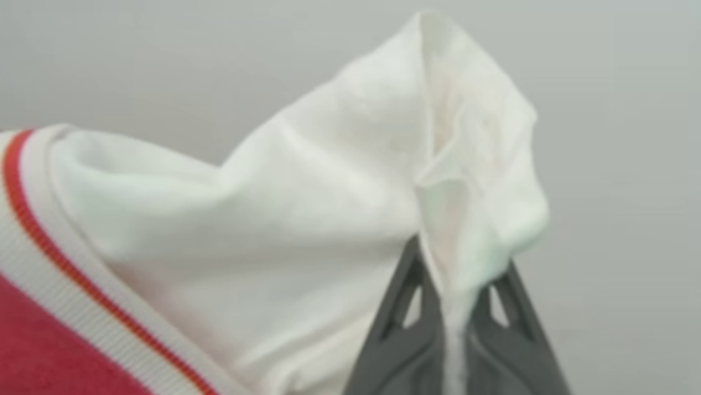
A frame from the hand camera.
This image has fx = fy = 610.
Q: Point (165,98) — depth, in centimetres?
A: 43.5 cm
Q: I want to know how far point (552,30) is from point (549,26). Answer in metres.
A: 0.003 m
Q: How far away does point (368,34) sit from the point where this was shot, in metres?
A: 0.391 m
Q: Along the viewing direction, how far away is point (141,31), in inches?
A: 16.2 in
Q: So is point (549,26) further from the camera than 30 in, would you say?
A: no
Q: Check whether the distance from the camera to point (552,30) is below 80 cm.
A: yes
